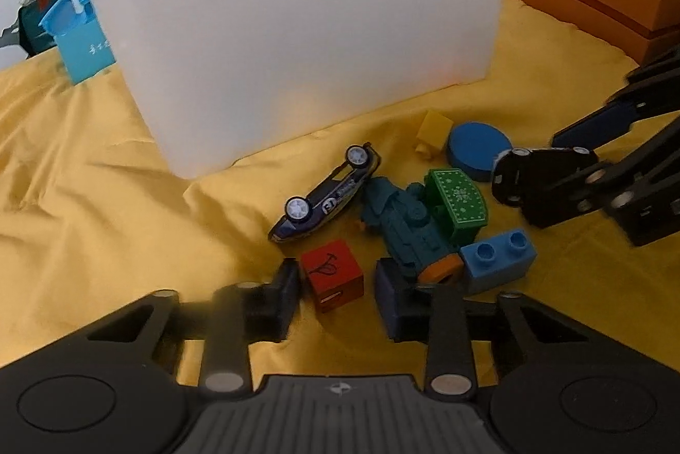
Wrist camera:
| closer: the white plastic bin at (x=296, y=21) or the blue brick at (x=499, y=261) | The blue brick. |
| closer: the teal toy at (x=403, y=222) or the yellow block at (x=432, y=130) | The teal toy. |
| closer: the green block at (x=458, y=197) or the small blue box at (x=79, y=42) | The green block. |
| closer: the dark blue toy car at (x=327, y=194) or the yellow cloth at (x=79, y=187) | The dark blue toy car. |
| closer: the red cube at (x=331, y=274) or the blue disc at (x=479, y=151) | The red cube. |
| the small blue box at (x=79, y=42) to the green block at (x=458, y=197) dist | 360 mm. |
